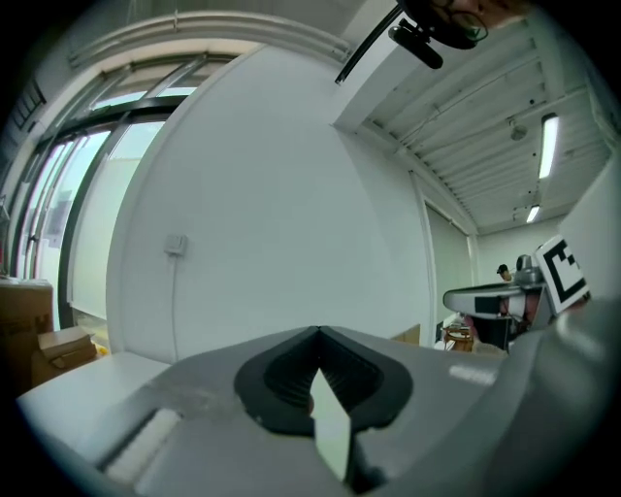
**Question:** Which object, the point at <389, 157> or the point at <253, 205>, has more distance to the camera?
**Answer:** The point at <389, 157>.

**Question:** the depth at the point at <395, 315> (inches)?
**Answer:** ~36.7 in.

**Question:** Which sits closer to the camera, the point at <239, 206> or the point at <407, 311>, in this frame?
**Answer:** The point at <239, 206>.

